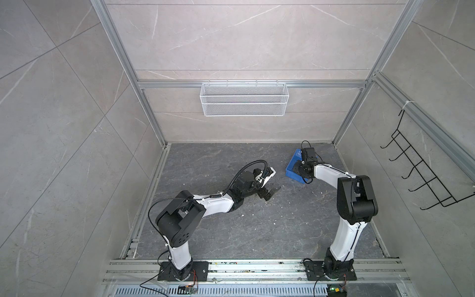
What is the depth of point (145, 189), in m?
1.060
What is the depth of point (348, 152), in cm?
116.7
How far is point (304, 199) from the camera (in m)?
0.967
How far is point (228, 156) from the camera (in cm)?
116.3
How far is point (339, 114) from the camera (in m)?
1.107
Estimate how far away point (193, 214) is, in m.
0.480
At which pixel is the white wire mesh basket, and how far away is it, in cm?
(222, 102), 90.0 cm
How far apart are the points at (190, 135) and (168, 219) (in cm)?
81.3
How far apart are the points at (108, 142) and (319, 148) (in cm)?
117.0
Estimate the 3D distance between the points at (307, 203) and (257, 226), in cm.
30.3
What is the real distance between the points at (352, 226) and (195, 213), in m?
0.477
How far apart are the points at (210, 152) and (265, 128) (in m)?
0.392
